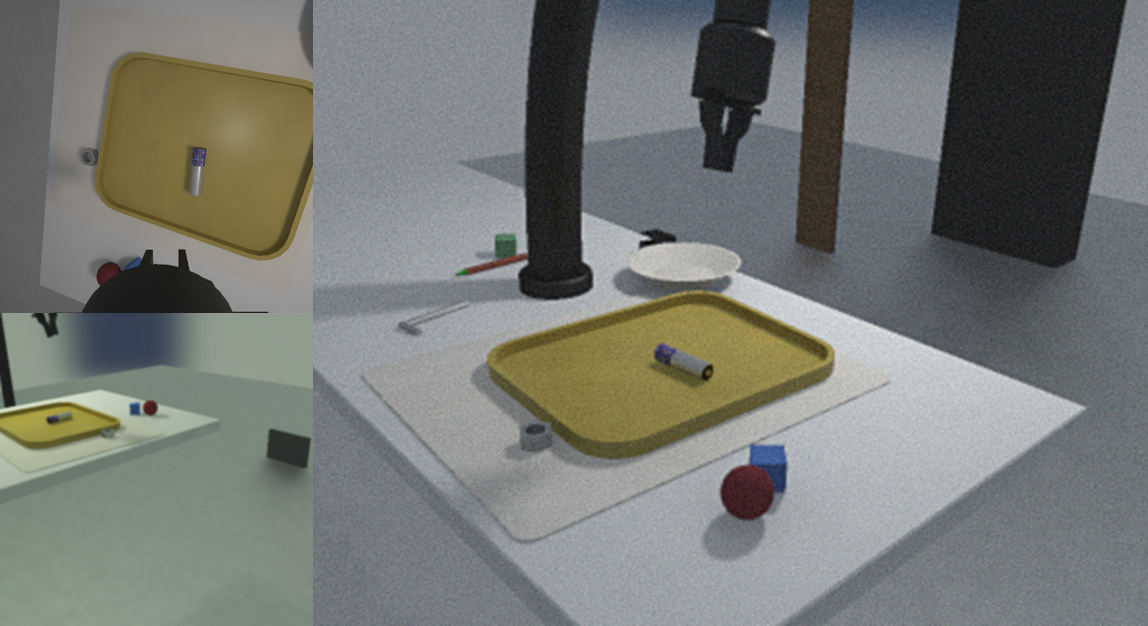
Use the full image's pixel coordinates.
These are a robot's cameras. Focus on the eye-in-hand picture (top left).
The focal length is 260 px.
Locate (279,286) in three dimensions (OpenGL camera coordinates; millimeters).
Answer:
(172, -182, -342)

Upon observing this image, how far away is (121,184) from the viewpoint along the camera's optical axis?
1.338ft

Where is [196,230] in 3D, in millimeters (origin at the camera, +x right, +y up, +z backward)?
(60, -109, -372)

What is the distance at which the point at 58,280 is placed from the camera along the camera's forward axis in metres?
0.49

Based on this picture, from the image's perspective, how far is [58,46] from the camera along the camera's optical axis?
1.382 ft

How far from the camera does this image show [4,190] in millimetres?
1750

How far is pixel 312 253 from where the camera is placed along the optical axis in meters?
0.32

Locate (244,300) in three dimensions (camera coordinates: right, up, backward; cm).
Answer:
(13.1, -21.2, -36.4)

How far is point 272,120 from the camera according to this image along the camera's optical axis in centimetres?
31.6

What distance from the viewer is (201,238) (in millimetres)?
357

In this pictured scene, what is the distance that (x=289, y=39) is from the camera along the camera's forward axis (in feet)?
0.98

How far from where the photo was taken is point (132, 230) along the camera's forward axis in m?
0.41
